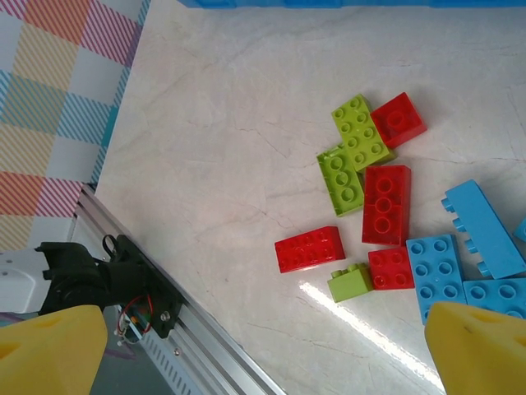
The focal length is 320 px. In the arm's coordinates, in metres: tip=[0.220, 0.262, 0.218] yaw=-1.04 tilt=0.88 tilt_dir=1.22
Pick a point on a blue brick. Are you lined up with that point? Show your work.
Blue brick: at (466, 201)
Going straight down, the gripper lands at: (420, 280)
Offset right in the image ≈ 0.037 m
Offset up in the image ≈ 0.054 m
Image right, in the arm's axes = (cos(yaw), sin(yaw)) = (cos(-1.04), sin(-1.04)) = (0.506, -0.862)
Image up, in the arm's axes = (-sin(yaw), cos(yaw)) = (0.862, 0.506)
Move = offset right × image right + offset up × image up = 0.037 × (0.506, -0.862) + 0.054 × (0.862, 0.506) = (0.065, -0.005) m
Goal = tip + move = (0.220, 0.262) + (0.065, -0.005) = (0.285, 0.257) m
Length of the move = √(0.065² + (-0.005)²) = 0.065 m
Lined up (within 0.02 m)? 0.065 ≥ 0.02, so no
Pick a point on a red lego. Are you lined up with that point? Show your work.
Red lego: at (307, 250)
Going straight down, the gripper lands at: (420, 280)
Offset right in the image ≈ -0.097 m
Offset up in the image ≈ 0.024 m
Image right, in the arm's axes = (cos(yaw), sin(yaw)) = (cos(-1.04), sin(-1.04)) = (0.506, -0.862)
Image up, in the arm's axes = (-sin(yaw), cos(yaw)) = (0.862, 0.506)
Move = offset right × image right + offset up × image up = -0.097 × (0.506, -0.862) + 0.024 × (0.862, 0.506) = (-0.028, 0.096) m
Goal = tip + move = (0.220, 0.262) + (-0.028, 0.096) = (0.192, 0.358) m
Length of the move = √((-0.028)² + 0.096²) = 0.100 m
Lined up (within 0.02 m)? 0.100 ≥ 0.02, so no
